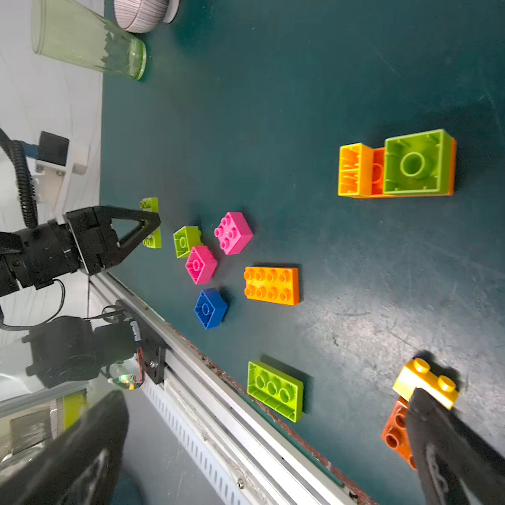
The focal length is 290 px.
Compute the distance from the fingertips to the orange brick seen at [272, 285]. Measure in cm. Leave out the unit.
18.5

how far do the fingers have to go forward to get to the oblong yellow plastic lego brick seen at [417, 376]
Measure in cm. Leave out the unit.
6.9

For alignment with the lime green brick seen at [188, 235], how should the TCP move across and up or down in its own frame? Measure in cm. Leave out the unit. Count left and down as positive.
[9.8, 6.7]

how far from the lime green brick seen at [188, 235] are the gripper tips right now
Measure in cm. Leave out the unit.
29.5

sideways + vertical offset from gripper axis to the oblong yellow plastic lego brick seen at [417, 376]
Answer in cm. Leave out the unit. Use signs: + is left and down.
[-9.9, 6.8]

